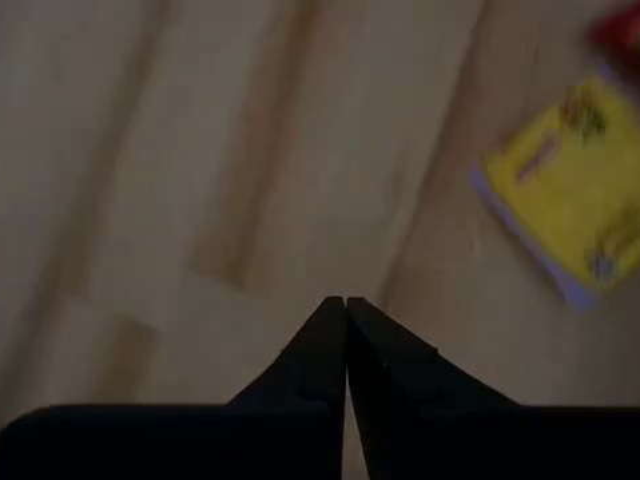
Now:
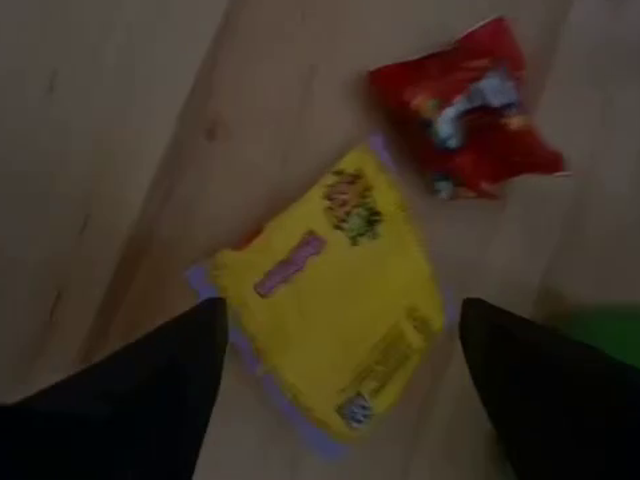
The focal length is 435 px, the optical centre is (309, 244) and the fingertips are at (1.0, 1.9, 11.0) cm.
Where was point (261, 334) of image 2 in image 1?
[520, 208]
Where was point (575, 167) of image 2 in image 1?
out of view
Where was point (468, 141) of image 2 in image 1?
out of view
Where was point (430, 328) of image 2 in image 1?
out of view
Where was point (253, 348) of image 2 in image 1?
[515, 216]
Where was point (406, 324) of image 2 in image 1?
out of view
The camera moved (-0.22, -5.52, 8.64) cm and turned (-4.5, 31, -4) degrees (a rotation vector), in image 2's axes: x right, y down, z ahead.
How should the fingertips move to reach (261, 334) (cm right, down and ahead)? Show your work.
Match in image 1: (520, 208)
Lens distortion: small
Corrected for the turn = (520, 208) rotated by (4.5, -31, 4) degrees = (274, 183)
Shift in y = 183 - 334 = -151 px
Pixels from centre = 183 - 244 = -61 px
Depth = (focal length × move down - pixels from centre × move ahead) / shift = (435 × (-5.52) - (-61) × 8.64) / (-151) = (-2401.2 - (-527.04)) / (-151) = -1874.16 / (-151) = 12.4 cm
Right of the camera = (x - centre x) × depth / focal length = (261 - 309) × 12.4 / 435 = -1.4 cm
Down from the camera = (y - centre y) × depth / focal length = (334 - 244) × 12.4 / 435 = 2.6 cm
From the fingertips = (right, down, depth) - fingertips = (-1.4, 2.6, 12.4) - (1.0, 1.9, 11.0) = (-2.4, 0.7, 1.4) cm
Between the fingers? maybe
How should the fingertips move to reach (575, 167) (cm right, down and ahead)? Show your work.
Match in image 1: out of view, so can't triangulate
Estimated depth ≈ 21.5 cm
Right of the camera ≈ 13.3 cm
Down from the camera ≈ -3.9 cm
From the fingertips = (right, down, depth) - fingertips = (13.3, -3.9, 21.5) - (1.0, 1.9, 11.0) = (12.3, -5.8, 10.5) cm
Between the fingers? no
